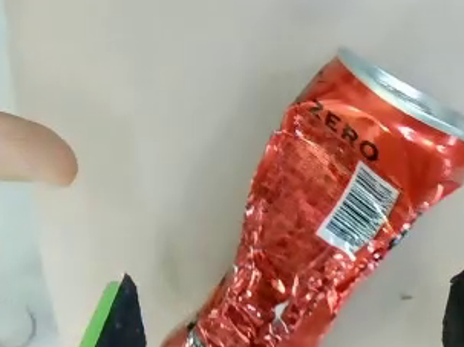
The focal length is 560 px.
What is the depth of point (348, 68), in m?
0.137
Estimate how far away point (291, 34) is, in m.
0.176
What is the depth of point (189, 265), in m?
0.202
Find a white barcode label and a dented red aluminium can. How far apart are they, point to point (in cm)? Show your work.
White barcode label: pixel (360, 211), depth: about 14.3 cm
Dented red aluminium can: pixel (365, 153), depth: about 13.7 cm
Gap across the image: about 1.5 cm
Depth gap = 14.3 - 13.7 = 0.6 cm
Straight-line distance = sqrt(gap across the image^2 + depth gap^2) = sqrt(1.5^2 + 0.6^2) = 1.6 cm
